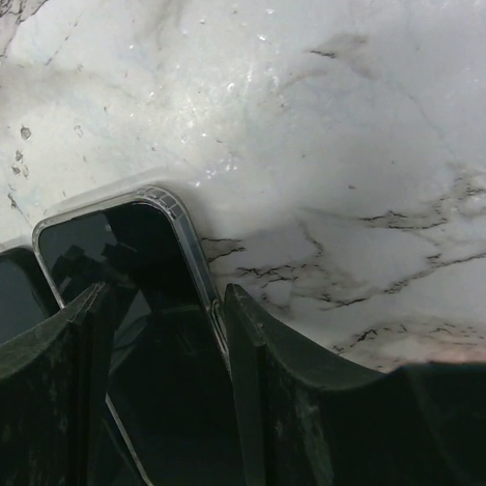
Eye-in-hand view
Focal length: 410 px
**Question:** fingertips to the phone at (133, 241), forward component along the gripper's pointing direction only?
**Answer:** 0.6 inches

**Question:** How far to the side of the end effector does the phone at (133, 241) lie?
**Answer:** left: 0.5 inches

